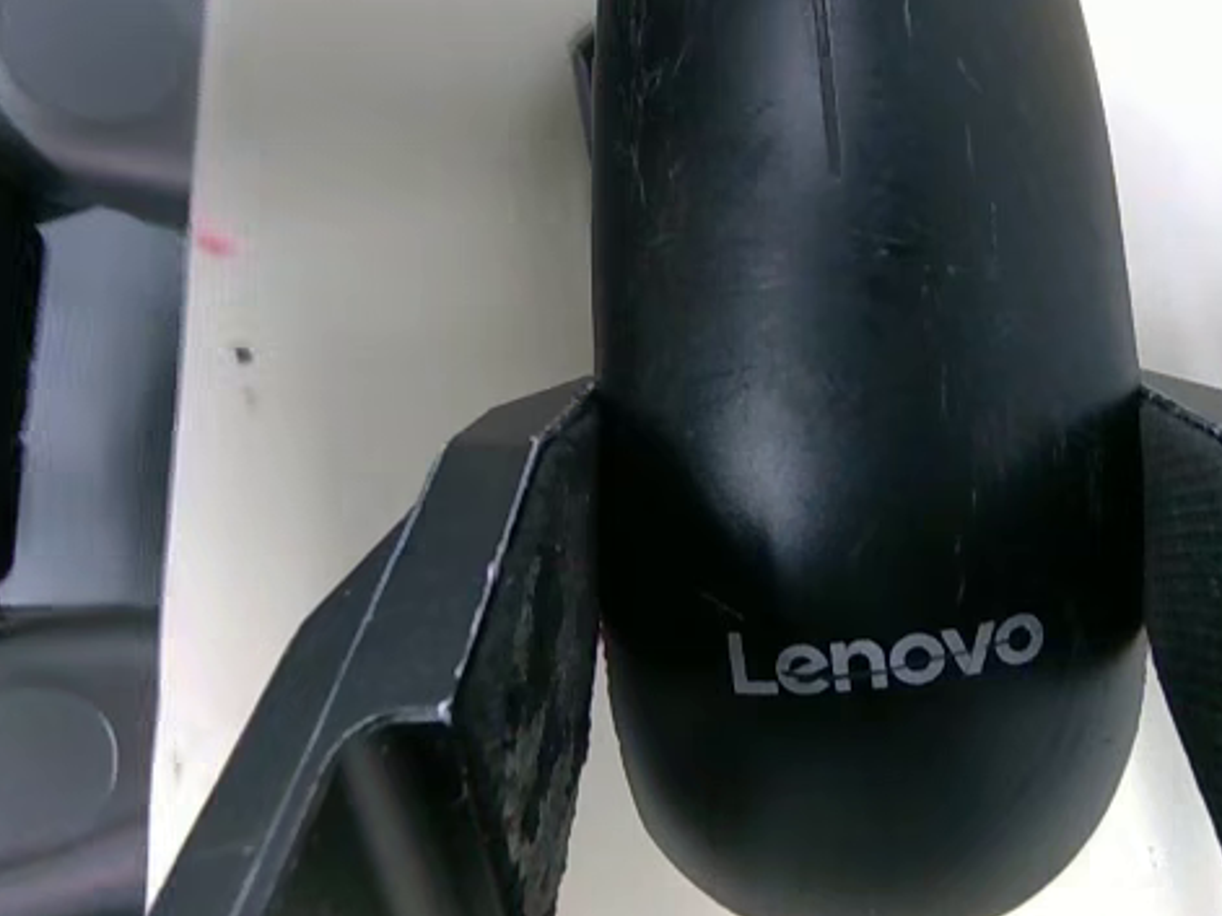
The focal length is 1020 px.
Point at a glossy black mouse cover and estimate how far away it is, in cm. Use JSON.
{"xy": [870, 359], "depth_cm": 8.3}
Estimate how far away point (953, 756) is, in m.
0.079
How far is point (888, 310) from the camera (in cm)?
8.5
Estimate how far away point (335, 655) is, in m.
0.059
